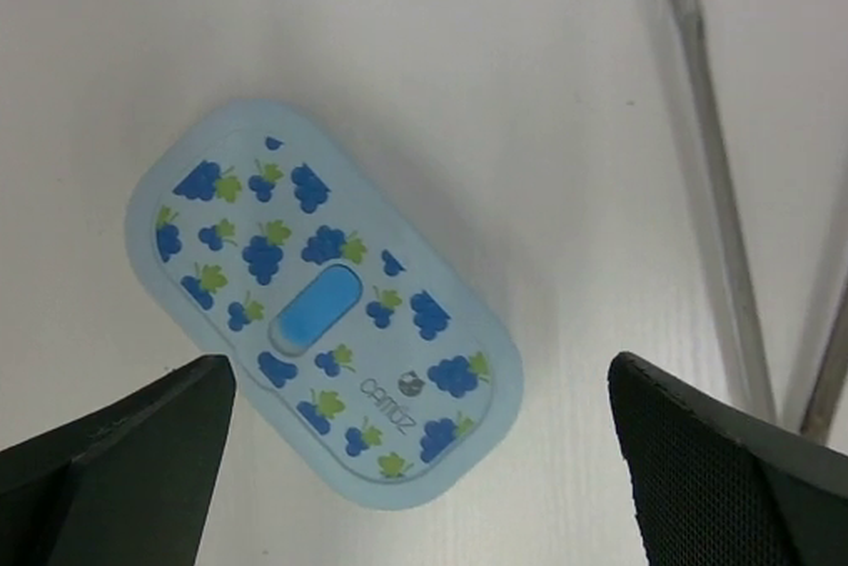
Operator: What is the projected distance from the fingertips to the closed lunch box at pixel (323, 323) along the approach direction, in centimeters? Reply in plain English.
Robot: 8.6 cm in the pointing direction.
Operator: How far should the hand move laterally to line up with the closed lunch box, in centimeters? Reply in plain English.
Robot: Close to 3.9 cm left.
